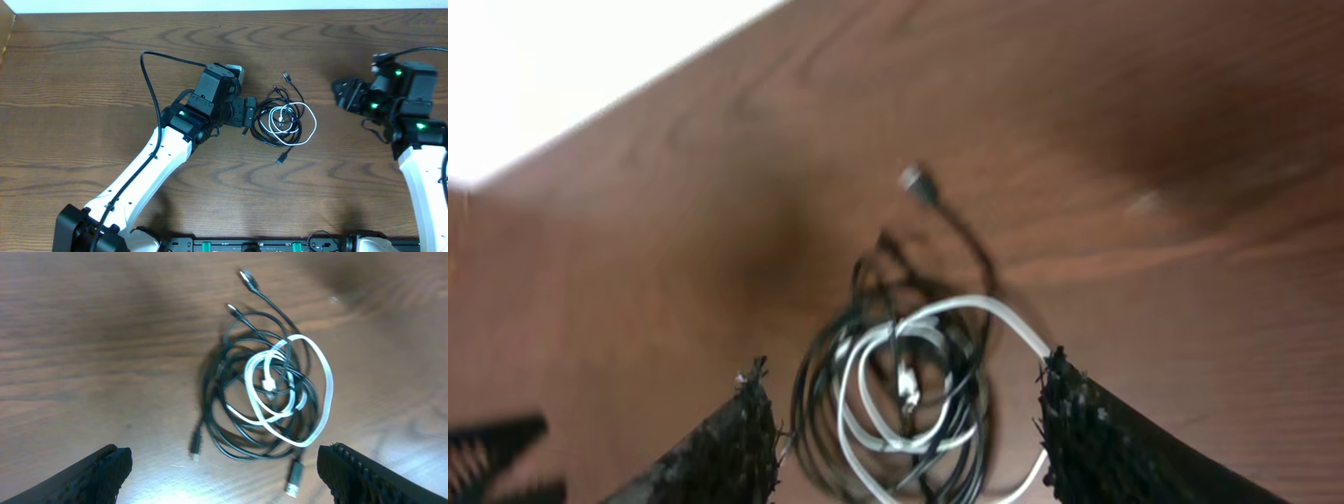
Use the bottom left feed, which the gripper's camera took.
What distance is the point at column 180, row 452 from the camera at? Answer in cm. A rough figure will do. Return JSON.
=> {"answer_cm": 25}
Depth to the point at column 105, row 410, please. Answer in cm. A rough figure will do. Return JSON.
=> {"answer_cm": 23}
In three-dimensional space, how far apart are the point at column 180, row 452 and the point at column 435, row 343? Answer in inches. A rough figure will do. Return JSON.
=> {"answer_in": 20}
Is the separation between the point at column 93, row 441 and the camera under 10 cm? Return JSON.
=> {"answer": false}
